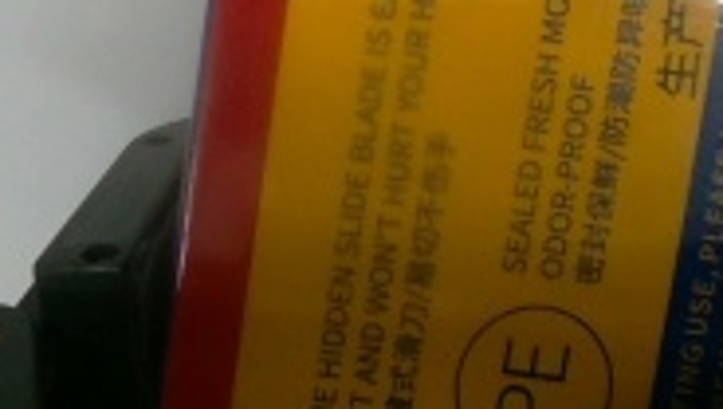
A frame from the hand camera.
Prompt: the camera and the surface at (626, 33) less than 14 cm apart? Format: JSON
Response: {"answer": true}

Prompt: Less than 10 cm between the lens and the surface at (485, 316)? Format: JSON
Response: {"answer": true}

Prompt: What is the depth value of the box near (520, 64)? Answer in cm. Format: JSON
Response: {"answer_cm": 6.2}

